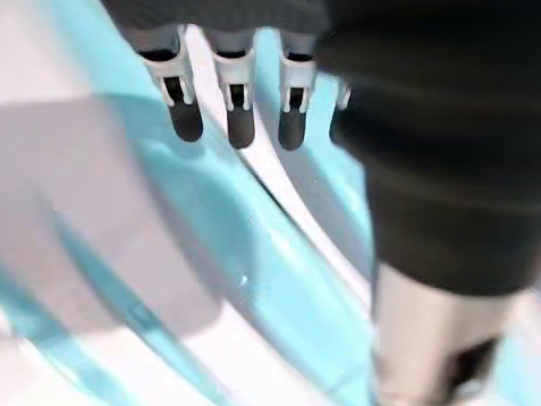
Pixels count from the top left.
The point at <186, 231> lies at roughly 0.206 metres from the camera.
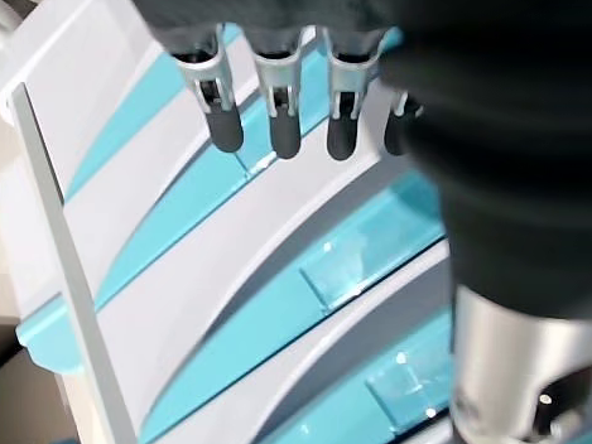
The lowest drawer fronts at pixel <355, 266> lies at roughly 0.182 metres from the camera.
